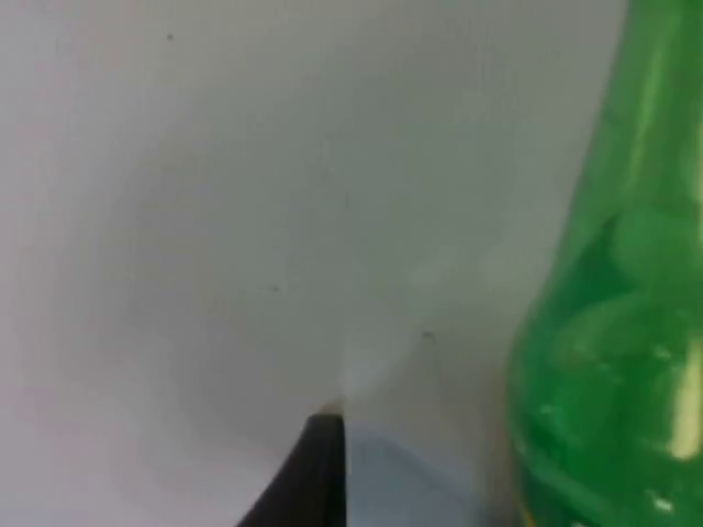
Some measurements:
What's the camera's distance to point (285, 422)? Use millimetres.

Roughly 125 mm

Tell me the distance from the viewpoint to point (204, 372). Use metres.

Roughly 0.121 m

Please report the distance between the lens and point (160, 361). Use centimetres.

Roughly 12.0 cm

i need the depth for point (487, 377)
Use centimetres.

Roughly 12.5 cm

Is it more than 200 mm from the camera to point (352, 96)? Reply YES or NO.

NO

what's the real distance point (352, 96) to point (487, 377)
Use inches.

Roughly 2.2 in

